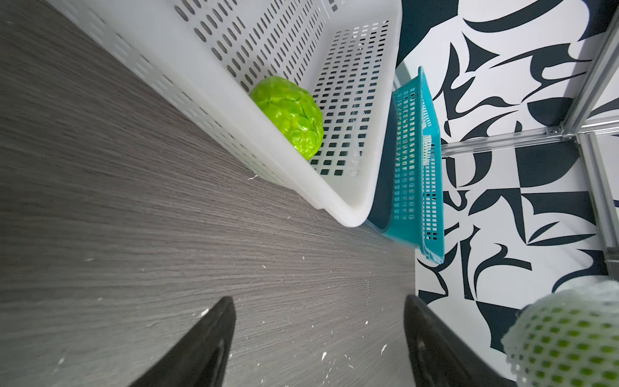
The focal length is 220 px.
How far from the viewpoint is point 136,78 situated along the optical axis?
5.60 inches

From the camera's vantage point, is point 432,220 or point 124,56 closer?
point 124,56

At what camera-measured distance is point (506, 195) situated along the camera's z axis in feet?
2.24

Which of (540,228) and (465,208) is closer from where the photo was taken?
(540,228)

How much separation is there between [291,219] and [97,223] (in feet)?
0.54

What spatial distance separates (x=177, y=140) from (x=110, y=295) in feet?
0.32

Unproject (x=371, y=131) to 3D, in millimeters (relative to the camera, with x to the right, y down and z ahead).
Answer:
(56, -50, 211)

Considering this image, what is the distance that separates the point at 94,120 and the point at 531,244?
0.91 metres

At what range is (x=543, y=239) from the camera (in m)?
0.61

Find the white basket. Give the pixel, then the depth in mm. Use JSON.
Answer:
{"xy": [335, 204], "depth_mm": 133}

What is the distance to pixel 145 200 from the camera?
141mm

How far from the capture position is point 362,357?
37.4 centimetres

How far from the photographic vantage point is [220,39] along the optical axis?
7.40 inches

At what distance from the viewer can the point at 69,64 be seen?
118mm

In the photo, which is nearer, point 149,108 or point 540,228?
point 149,108

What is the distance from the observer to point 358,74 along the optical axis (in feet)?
0.86

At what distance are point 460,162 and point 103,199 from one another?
0.93m

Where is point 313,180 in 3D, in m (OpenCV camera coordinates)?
(-0.001, -0.003, 0.116)
